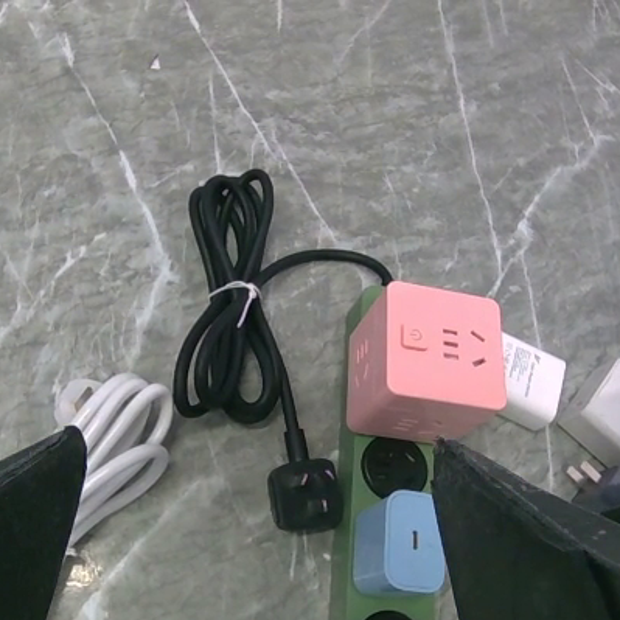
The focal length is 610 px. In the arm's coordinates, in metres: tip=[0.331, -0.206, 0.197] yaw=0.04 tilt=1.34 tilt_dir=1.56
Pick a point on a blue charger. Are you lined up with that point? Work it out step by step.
Blue charger: pixel (398, 560)
Spot straight below the gripper: (189, 561)
Offset right in the image ≈ 0.082 m
Offset up in the image ≈ -0.006 m
Image right, in the arm's axes = (cos(yaw), sin(yaw)) = (cos(0.04), sin(0.04)) = (0.999, 0.040)
Image up, in the arm's axes = (-sin(yaw), cos(yaw)) = (-0.040, 0.999)
Move = offset right × image right + offset up × image up = 0.082 × (0.999, 0.040) + (-0.006) × (-0.040, 0.999) = (0.082, -0.003) m
New position = tip + move = (0.331, -0.206) + (0.082, -0.003) = (0.413, -0.209) m
Length of the move = √(0.082² + (-0.003)²) = 0.082 m
Lined up (within 0.02 m)? 0.082 ≥ 0.02, so no
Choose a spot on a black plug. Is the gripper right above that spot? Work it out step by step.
Black plug: pixel (305, 496)
Spot straight below the gripper: (189, 561)
Offset right in the image ≈ 0.055 m
Offset up in the image ≈ 0.033 m
Image right, in the arm's axes = (cos(yaw), sin(yaw)) = (cos(0.04), sin(0.04)) = (0.999, 0.040)
Image up, in the arm's axes = (-sin(yaw), cos(yaw)) = (-0.040, 0.999)
Move = offset right × image right + offset up × image up = 0.055 × (0.999, 0.040) + 0.033 × (-0.040, 0.999) = (0.054, 0.035) m
New position = tip + move = (0.331, -0.206) + (0.054, 0.035) = (0.385, -0.171) m
Length of the move = √(0.054² + 0.035²) = 0.064 m
Lined up (within 0.02 m)? 0.064 ≥ 0.02, so no
